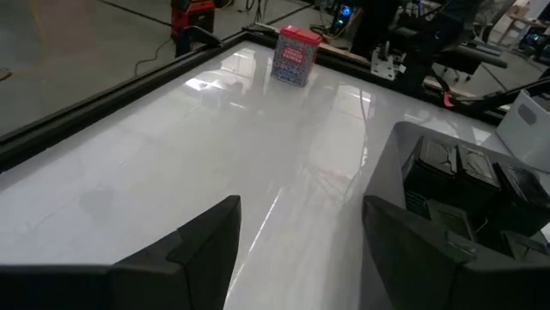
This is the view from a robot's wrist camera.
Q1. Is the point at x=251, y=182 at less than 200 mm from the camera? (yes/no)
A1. No

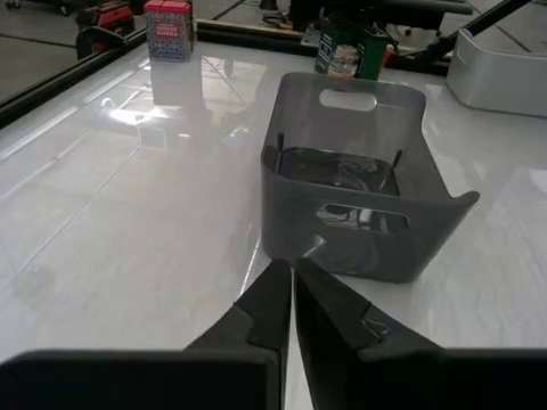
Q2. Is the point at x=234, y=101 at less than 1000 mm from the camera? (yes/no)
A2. Yes

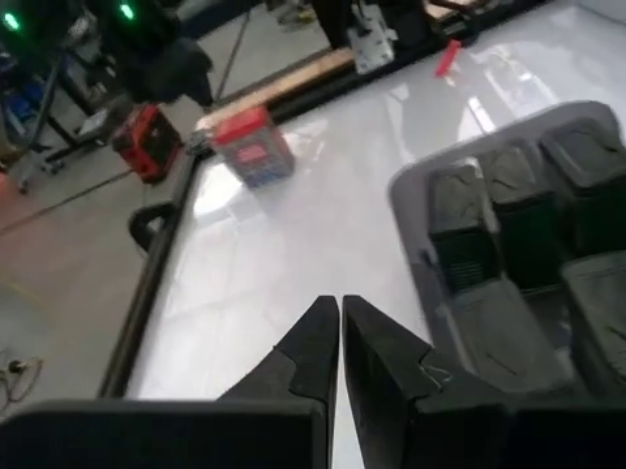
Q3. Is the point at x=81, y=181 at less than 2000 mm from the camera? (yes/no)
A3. No

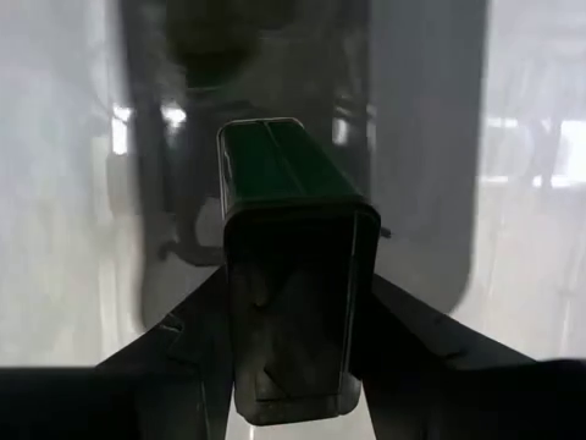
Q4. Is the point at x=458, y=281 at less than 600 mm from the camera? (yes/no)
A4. Yes

